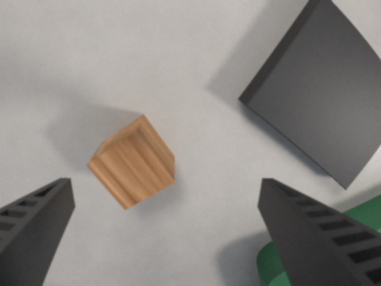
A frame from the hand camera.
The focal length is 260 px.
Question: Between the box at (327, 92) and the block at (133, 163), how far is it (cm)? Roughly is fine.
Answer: 14 centimeters

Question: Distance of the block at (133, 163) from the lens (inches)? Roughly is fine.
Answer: 6 inches

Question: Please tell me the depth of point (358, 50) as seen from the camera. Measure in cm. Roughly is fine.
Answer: 15 centimeters

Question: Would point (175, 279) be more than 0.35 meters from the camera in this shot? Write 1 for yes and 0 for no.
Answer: 0

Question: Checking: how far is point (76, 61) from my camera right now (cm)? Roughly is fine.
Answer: 17 centimeters

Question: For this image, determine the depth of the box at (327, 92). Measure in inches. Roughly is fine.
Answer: 6 inches

